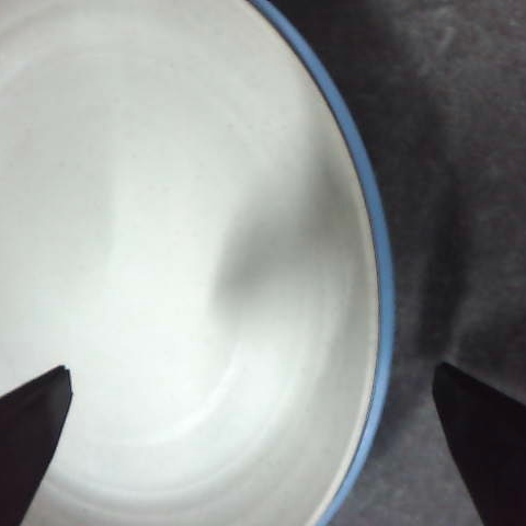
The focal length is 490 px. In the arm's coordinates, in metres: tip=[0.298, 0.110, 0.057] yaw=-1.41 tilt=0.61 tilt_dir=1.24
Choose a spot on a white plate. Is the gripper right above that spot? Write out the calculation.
White plate: at (132, 208)
Where the gripper would land: (300, 355)
Gap right in the picture ~ -0.064 m
Gap up in the picture ~ 0.043 m
Picture right, in the arm's axes = (cos(yaw), sin(yaw)) = (cos(-1.41), sin(-1.41)) = (0.160, -0.987)
Picture up, in the arm's axes = (-sin(yaw), cos(yaw)) = (0.987, 0.160)
Move = gap right * picture right + gap up * picture up = -0.064 * (0.160, -0.987) + 0.043 * (0.987, 0.160) = (0.032, 0.070) m
New position = tip + move = (0.298, 0.110) + (0.032, 0.070) = (0.330, 0.180) m
Distance to move = sqrt(0.032**2 + 0.070**2) = 0.077 m
Lined up (within 0.02 m)? 0.077 >= 0.02, so no
